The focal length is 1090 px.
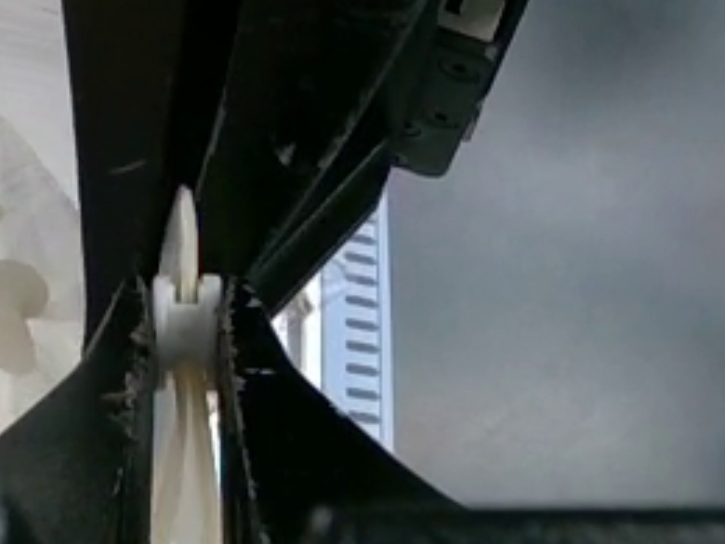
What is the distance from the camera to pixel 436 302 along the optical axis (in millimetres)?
575

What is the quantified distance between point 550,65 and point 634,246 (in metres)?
0.120

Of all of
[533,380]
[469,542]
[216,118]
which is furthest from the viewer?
[533,380]

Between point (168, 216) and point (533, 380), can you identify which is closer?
point (168, 216)

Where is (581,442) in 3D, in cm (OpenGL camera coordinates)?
(11.2, -8.8, -60.4)

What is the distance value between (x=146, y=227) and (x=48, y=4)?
37.6cm

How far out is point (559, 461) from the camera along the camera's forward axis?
59.1 cm

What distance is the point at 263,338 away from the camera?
12.3cm

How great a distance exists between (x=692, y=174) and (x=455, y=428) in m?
0.276

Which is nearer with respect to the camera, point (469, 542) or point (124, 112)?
point (469, 542)

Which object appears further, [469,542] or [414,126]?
[414,126]

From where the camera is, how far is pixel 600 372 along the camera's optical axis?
24.76 inches

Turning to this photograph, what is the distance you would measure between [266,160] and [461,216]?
456 mm

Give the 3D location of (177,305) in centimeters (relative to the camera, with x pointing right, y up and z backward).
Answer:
(-2.4, -0.4, -14.1)

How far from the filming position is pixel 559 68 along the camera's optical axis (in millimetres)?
688

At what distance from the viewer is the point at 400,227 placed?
1.889 ft

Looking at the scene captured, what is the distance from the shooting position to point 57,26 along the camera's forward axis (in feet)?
1.618

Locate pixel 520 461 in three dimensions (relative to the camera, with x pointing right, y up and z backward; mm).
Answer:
(77, -94, -576)

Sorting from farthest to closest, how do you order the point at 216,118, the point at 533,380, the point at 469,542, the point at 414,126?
the point at 533,380, the point at 414,126, the point at 216,118, the point at 469,542

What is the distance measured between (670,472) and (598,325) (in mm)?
88

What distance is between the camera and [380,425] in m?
0.532

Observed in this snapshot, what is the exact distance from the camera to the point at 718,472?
65.8 cm

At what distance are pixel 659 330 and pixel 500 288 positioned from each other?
11.8cm
